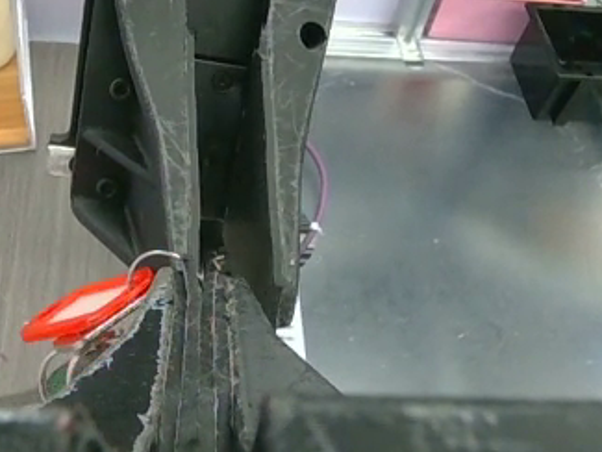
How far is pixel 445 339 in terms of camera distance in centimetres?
66.1

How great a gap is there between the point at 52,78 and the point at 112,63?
0.60 m

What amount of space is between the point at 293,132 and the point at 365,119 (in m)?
0.63

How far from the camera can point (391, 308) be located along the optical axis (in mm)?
668

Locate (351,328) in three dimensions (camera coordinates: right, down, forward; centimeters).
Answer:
(4.2, 8.9, 65.0)

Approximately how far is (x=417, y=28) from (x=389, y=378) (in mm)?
446

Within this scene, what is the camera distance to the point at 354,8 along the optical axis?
2.851 feet

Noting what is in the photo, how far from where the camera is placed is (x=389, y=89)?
835 millimetres

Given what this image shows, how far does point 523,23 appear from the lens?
872mm

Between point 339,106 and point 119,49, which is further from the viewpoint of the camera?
point 339,106

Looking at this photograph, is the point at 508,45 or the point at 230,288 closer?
the point at 230,288

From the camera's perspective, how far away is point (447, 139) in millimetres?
804

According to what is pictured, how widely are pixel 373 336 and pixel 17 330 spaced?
304 mm

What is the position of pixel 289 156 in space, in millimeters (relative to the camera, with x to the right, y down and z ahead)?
(-3, -17, 178)

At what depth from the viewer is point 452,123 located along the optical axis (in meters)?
0.82

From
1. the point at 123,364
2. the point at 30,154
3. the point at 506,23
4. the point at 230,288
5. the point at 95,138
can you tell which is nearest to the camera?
the point at 123,364

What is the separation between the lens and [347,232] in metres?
0.71

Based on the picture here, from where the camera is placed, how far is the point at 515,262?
2.376 feet

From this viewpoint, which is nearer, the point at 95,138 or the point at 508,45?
the point at 95,138

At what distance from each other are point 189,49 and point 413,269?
537 millimetres

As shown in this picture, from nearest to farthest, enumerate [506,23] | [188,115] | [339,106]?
[188,115] < [339,106] < [506,23]

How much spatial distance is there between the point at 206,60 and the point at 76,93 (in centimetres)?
4.2

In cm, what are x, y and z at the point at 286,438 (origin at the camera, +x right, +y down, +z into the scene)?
(-0.1, 1.0, 3.6)
